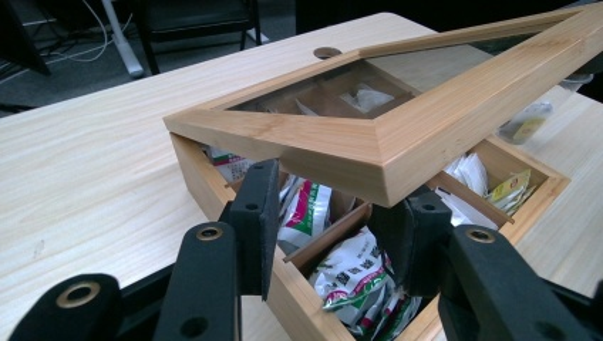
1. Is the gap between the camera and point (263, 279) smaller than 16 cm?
yes
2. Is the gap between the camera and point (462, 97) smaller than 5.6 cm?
no
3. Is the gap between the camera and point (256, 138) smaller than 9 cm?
no
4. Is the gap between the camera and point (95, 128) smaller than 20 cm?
no
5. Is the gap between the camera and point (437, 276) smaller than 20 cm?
yes
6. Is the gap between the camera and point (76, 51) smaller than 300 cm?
yes
